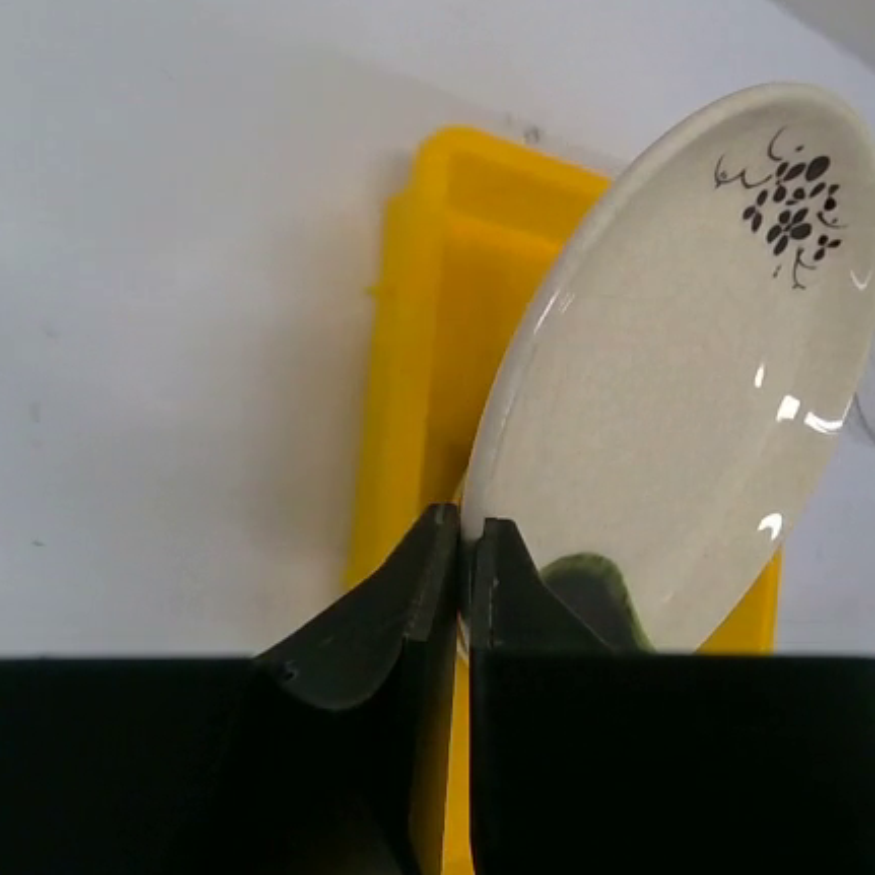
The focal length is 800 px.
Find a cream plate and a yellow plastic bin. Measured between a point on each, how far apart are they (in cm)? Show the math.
Cream plate: at (675, 386), depth ≈ 18.6 cm
Yellow plastic bin: at (486, 214), depth ≈ 37.7 cm
Difference across the image ≈ 10.6 cm
Depth difference = 37.7 - 18.6 = 19.1 cm
Distance = √(difference across the image² + depth difference²) = √(10.6² + 19.1²) = 21.8 cm
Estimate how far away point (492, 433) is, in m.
0.137
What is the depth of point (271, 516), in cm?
33.4
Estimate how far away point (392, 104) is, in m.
0.356
